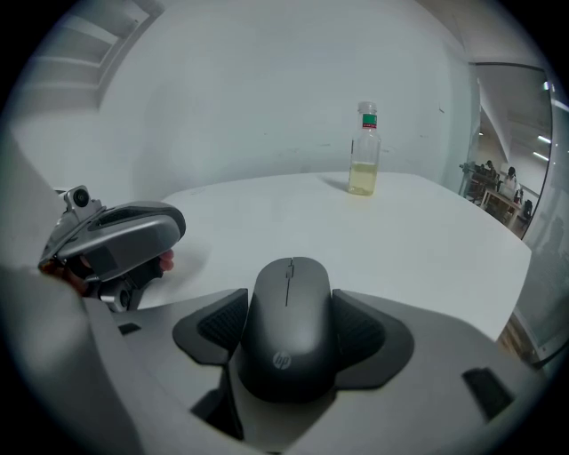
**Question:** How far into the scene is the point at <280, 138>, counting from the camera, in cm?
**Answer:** 53.6 centimetres

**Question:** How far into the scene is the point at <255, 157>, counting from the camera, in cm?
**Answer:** 56.9 centimetres

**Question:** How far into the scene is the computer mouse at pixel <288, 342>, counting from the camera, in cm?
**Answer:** 6.0 centimetres

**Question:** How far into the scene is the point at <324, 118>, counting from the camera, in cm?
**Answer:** 50.5 centimetres

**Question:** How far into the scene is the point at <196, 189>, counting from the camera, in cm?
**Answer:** 48.0 centimetres

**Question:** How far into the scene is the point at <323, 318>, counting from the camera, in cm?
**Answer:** 7.5 centimetres

